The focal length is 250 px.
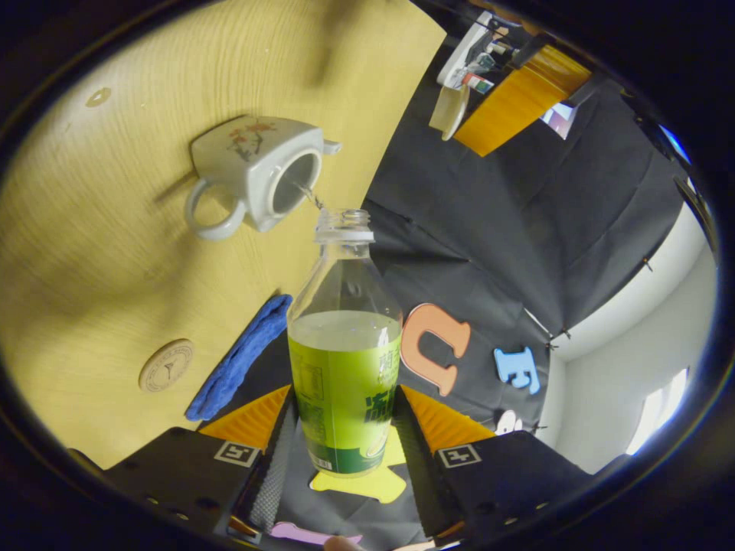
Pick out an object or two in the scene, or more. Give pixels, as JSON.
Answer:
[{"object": "coaster", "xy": [167, 364]}]

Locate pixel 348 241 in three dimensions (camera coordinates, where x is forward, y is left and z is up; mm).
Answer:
(112, 9, 18)

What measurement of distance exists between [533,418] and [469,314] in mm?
834

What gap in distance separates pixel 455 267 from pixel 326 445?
1055mm

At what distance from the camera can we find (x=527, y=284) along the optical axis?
112.0 cm

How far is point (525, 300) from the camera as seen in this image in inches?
46.94

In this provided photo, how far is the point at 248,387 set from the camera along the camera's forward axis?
502 millimetres

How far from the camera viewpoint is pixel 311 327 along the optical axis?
0.337 ft

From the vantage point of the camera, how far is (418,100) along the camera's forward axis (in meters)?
0.766

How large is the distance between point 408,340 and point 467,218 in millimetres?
635

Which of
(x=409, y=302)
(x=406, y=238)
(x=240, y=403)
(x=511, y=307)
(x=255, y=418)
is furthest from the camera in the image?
(x=511, y=307)

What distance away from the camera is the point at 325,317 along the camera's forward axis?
0.103 meters

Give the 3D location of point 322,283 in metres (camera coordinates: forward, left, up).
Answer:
(0.110, 0.020, -0.004)

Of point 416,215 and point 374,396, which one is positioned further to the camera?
point 416,215

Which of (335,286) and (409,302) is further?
(409,302)

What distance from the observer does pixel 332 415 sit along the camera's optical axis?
0.331ft

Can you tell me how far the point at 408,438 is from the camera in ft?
0.299

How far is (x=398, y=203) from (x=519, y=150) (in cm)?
67.2
